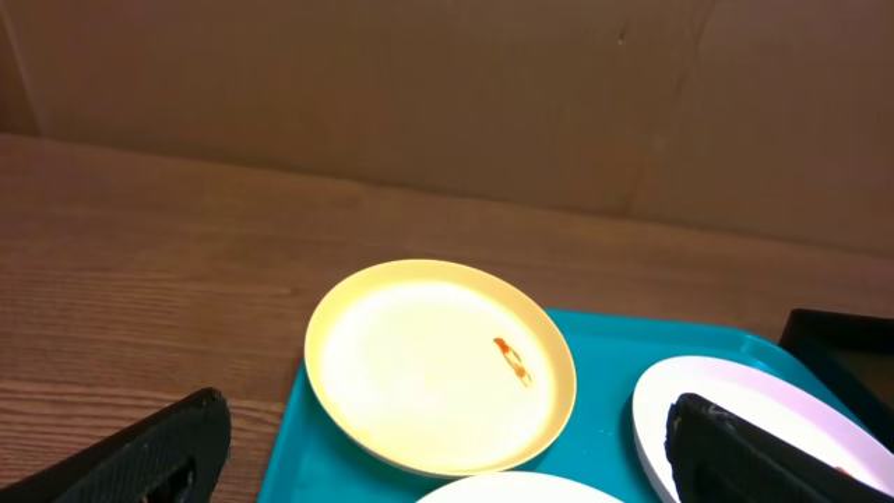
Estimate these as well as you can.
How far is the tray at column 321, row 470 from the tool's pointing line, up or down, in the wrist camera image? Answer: Approximately 14.5 cm down.
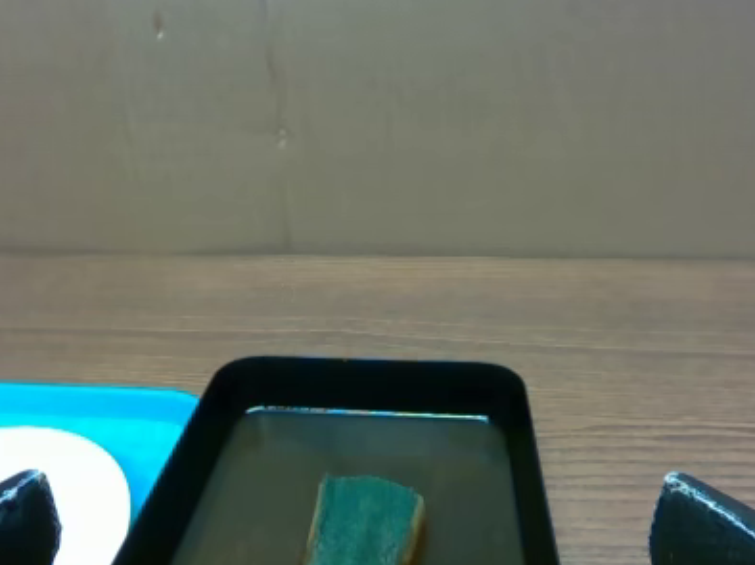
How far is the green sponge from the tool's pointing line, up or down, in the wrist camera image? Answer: Approximately 15.3 cm down.
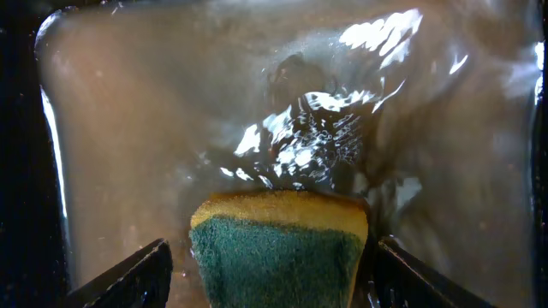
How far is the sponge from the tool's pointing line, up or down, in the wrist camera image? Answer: Approximately 1.3 cm up.
